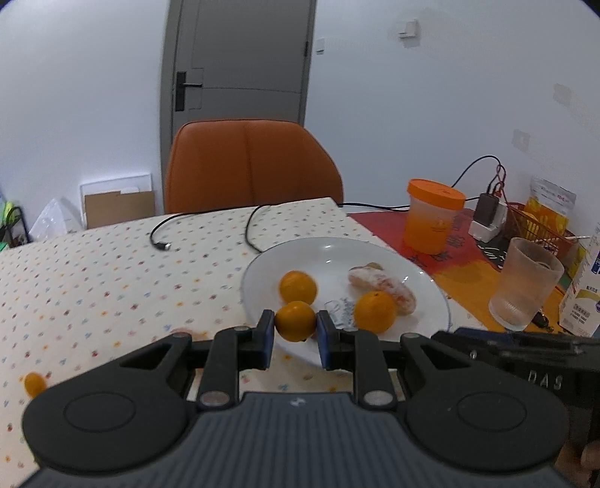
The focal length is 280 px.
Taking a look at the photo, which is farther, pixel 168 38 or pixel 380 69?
pixel 168 38

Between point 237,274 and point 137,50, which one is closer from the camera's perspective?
point 237,274

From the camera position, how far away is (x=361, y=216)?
54.9 centimetres

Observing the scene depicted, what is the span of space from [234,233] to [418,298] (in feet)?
0.914

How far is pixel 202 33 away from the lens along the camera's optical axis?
3.713 feet

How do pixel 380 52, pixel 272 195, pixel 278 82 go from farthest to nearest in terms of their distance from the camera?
pixel 278 82 > pixel 380 52 > pixel 272 195

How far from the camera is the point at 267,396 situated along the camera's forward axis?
0.197ft

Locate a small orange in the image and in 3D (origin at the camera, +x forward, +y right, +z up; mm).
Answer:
(294, 320), at (144, -2, -37)

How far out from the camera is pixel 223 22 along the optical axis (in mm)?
1142

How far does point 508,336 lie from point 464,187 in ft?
2.568

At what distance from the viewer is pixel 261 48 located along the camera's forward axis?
51.83 inches

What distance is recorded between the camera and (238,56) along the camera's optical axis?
129.2cm

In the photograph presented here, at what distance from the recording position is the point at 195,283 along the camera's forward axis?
304 millimetres

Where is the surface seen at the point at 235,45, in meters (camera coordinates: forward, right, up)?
(1.245, -0.360, 1.172)

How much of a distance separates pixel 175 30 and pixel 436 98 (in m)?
1.361

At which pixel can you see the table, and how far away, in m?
(112,270), 0.302 m

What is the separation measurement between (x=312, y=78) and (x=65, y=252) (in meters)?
1.621

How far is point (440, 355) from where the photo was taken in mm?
82

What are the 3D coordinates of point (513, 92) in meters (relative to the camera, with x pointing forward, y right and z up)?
(0.520, 0.616, 0.455)
